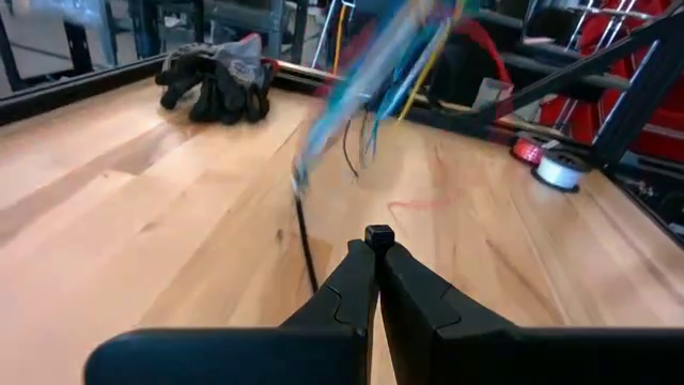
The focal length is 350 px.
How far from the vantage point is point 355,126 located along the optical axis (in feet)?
1.760

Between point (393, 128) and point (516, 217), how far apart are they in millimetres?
242

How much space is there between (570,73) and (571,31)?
2.230 m

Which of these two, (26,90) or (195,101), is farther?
(195,101)

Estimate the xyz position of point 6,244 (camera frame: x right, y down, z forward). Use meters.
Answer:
(-0.225, 0.032, 0.228)

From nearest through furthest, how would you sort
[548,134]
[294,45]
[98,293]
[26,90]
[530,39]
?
1. [98,293]
2. [26,90]
3. [548,134]
4. [530,39]
5. [294,45]

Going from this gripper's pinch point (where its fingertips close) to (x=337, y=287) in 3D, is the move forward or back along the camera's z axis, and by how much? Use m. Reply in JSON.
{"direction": "back", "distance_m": 0.036}

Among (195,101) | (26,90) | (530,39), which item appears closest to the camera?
(26,90)

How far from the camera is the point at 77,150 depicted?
33.5cm

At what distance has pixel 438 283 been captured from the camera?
2.95 inches

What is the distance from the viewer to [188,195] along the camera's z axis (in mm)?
311

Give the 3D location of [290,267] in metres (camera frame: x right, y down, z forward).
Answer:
(-0.042, 0.055, 0.263)

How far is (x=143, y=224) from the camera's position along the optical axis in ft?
0.885

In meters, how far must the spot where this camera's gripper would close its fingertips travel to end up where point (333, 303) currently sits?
0.045

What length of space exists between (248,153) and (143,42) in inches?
58.65

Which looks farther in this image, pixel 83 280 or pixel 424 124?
pixel 424 124

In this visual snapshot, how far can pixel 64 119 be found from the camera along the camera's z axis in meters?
0.379

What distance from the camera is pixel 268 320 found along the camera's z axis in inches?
8.71

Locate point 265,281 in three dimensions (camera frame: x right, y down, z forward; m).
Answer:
(-0.057, 0.061, 0.246)

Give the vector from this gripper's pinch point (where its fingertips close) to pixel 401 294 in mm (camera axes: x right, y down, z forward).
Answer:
(2, 2, -34)

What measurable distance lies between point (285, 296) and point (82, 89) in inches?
15.60

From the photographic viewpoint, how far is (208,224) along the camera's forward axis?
0.285 meters

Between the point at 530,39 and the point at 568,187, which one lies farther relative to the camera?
the point at 530,39

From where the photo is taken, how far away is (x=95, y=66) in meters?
2.239

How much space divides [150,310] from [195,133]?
25.6cm

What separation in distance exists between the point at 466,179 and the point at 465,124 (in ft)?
0.590

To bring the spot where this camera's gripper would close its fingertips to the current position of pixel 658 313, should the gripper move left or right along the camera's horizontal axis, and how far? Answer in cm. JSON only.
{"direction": "right", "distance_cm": 26.9}
